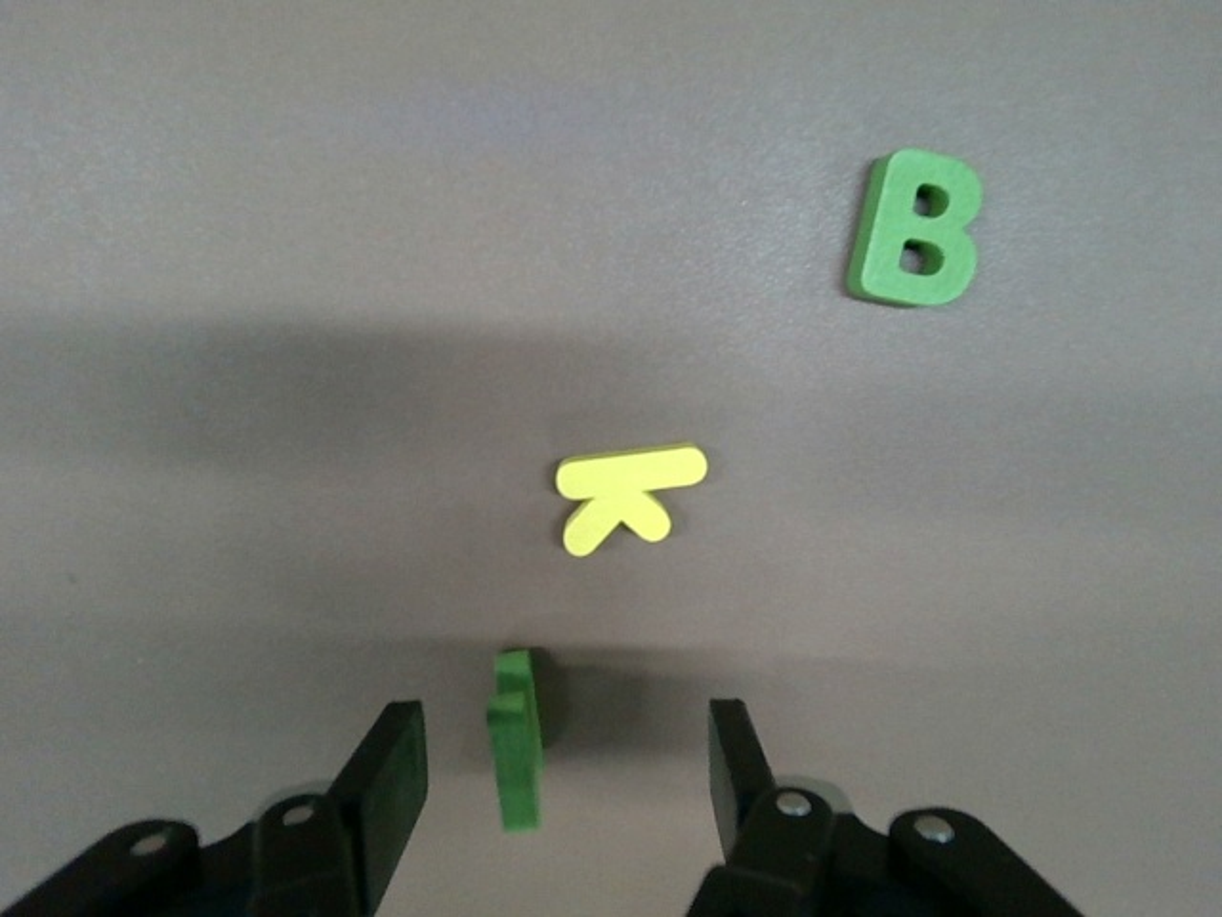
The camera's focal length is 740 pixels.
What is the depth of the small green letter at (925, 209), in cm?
15.3
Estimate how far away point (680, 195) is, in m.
0.160
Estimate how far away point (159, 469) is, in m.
0.167
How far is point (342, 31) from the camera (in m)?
0.151
